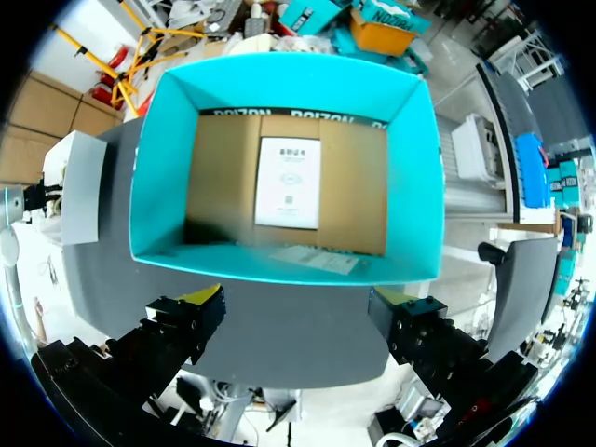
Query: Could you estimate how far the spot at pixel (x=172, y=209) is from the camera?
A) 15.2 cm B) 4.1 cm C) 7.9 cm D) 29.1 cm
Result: D
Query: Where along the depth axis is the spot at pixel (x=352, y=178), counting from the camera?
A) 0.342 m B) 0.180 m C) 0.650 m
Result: A
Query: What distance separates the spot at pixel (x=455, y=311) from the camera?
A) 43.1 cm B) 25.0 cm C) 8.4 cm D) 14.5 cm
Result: A
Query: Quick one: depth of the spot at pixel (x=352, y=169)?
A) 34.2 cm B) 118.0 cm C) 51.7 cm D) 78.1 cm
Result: A
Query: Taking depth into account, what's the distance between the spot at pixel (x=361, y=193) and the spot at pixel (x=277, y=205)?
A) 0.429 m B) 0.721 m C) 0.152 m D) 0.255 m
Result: C
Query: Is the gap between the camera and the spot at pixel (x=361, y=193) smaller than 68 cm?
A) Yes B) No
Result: A
